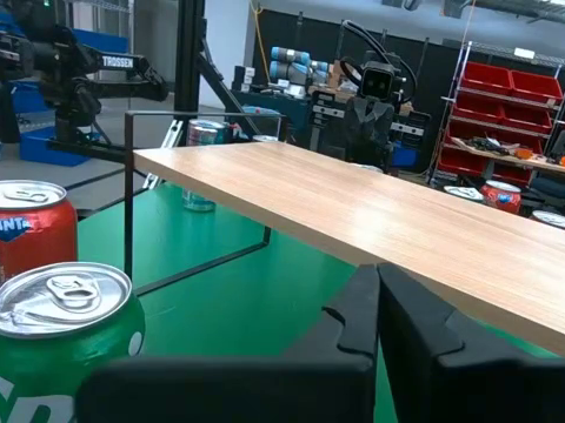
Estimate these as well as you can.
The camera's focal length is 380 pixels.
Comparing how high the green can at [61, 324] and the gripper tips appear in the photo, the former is lower.
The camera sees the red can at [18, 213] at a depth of 274 millimeters.
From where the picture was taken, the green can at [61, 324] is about 165 millimeters away.
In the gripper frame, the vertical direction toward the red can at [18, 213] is down.
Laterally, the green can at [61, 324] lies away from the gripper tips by 131 millimeters left.
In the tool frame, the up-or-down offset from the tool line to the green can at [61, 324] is 48 millimeters down.
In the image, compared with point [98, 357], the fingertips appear higher.
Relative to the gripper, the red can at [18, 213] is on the left.
